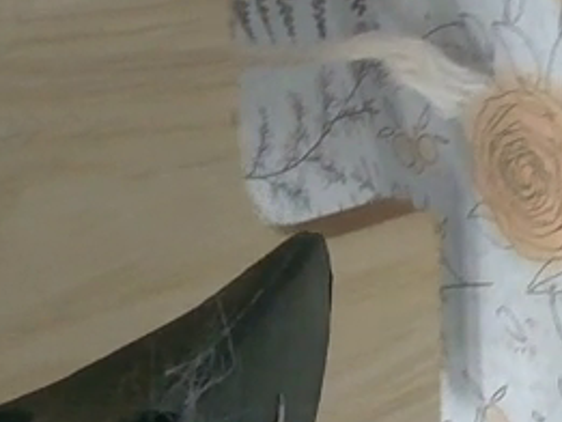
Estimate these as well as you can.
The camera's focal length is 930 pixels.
10 cm — is the spot at pixel (528, 164) closer than that to the camera? Write 1 for yes and 0 for no.
=> 0
How far from the camera would you say the spot at pixel (399, 74) is? Use a full sentence.
=> The spot at pixel (399, 74) lies at roughly 24.1 cm from the camera.
Give the depth of the spot at pixel (433, 138) relative to the camera. Use a full sentence.
=> The distance from the camera to the spot at pixel (433, 138) is 23.7 cm.
Compare the spot at pixel (50, 166) with the spot at pixel (145, 369): which one is closer to the camera? Use a full sentence.
=> The nearer to the camera, of the spot at pixel (50, 166) and the spot at pixel (145, 369), is the spot at pixel (145, 369).
Estimate how far the spot at pixel (181, 192) lies from the spot at pixel (399, 74) in the physical scene. Use a full sentence.
=> Taking depth into account, the spot at pixel (399, 74) and the spot at pixel (181, 192) are 8.5 cm apart.
